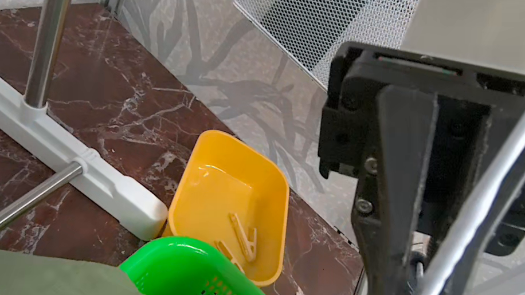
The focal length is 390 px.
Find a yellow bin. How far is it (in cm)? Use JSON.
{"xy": [230, 207], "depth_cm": 61.8}
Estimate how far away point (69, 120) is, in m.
0.54
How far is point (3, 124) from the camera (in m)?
0.47
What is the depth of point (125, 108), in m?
0.62
